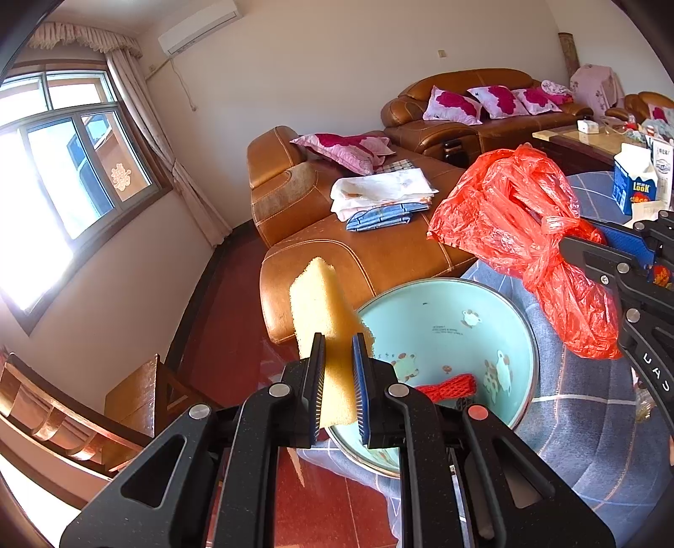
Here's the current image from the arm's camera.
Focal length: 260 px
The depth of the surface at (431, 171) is 1.07 m.
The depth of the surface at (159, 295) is 1.42 m.
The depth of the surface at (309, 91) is 1.95 m.
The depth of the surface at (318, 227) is 1.02 m.
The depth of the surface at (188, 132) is 1.92 m.
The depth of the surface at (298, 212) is 1.08 m.
